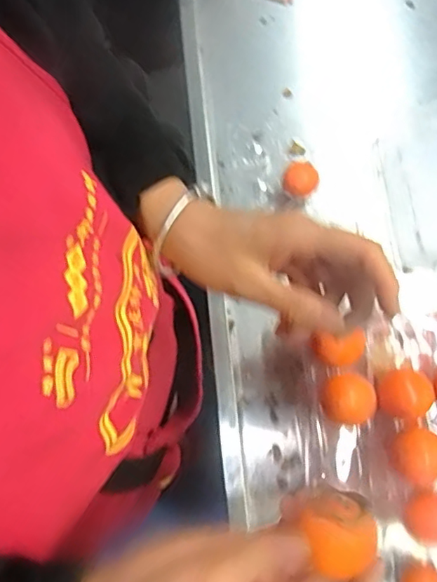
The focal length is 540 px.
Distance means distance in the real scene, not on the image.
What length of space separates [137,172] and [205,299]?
24.4 centimetres

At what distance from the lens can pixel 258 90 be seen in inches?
25.67

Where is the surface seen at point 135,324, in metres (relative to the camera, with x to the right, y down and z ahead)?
(-0.048, 0.018, 0.317)

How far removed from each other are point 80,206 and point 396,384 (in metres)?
0.295

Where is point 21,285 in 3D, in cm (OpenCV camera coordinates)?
(-8.3, -0.3, 22.9)

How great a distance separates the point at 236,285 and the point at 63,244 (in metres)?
0.116

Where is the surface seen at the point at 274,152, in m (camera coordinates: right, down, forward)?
(0.066, -0.165, 0.634)

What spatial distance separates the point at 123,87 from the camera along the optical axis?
1.163 feet

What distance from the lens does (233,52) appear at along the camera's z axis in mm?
665

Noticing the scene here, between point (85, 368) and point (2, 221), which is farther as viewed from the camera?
point (85, 368)

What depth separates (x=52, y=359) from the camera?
0.250 m

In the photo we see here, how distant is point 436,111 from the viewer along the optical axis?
2.047ft

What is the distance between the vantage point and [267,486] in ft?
1.843

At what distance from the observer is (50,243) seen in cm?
24.7

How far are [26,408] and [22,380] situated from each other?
0.012 meters

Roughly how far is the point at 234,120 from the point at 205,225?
325 millimetres

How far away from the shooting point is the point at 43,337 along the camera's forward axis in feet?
0.802

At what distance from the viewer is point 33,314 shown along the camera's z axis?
237 mm

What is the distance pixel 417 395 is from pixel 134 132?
0.290 metres
